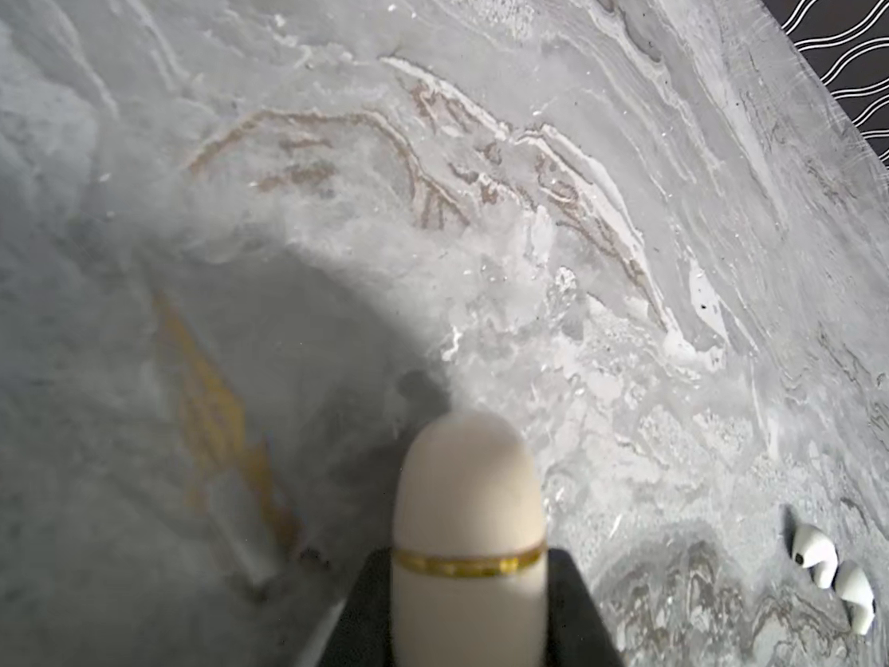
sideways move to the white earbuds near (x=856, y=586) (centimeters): right by 17.2
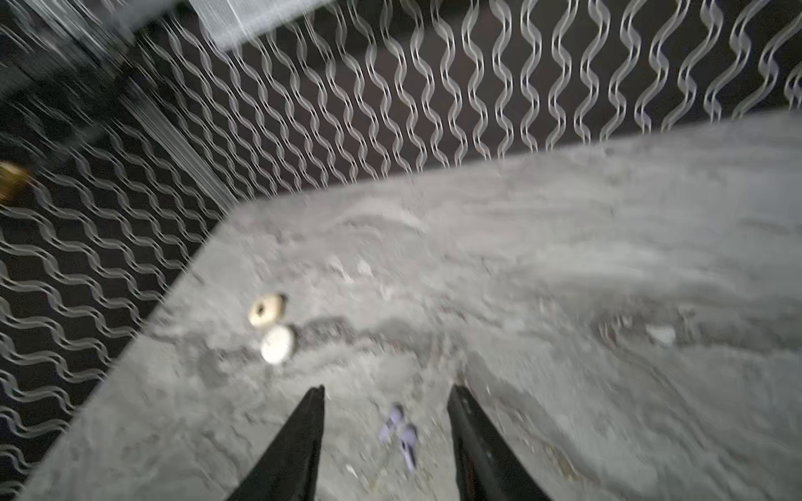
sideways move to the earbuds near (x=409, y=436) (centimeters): right by 2.6
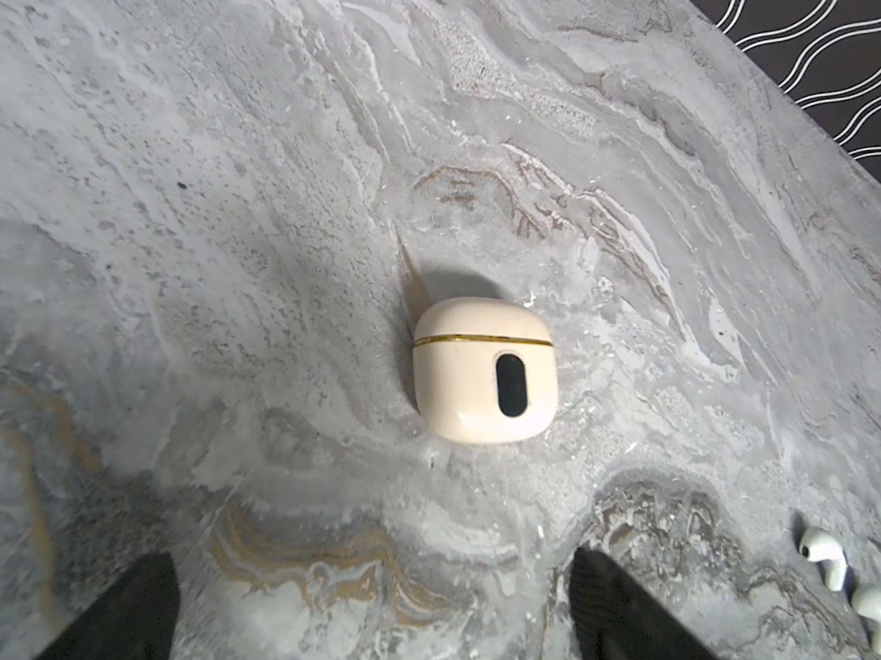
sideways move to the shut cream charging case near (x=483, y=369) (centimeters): right by 3.5
